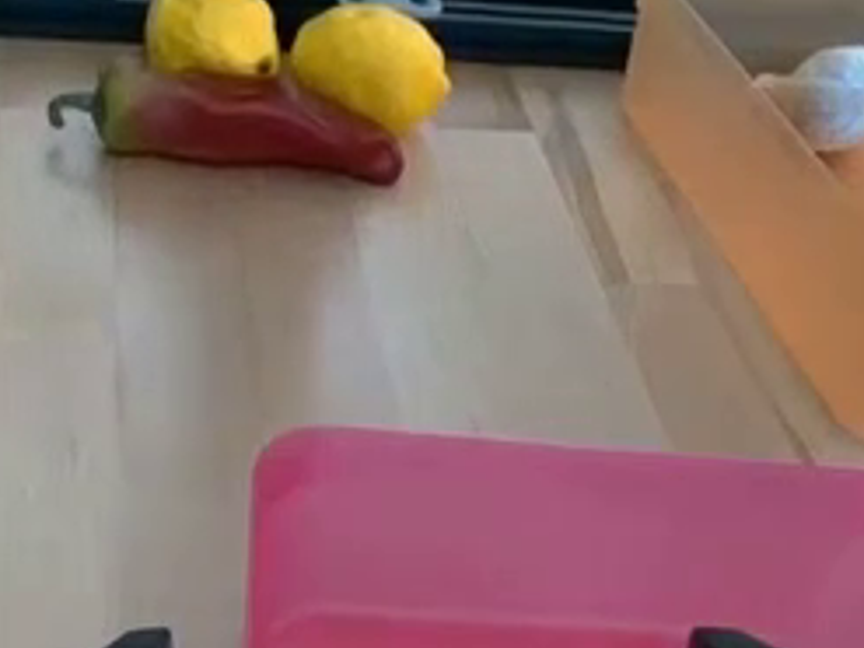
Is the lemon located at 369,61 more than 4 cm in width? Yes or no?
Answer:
Yes
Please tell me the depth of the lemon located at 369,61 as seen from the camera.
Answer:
Close to 46.7 cm.
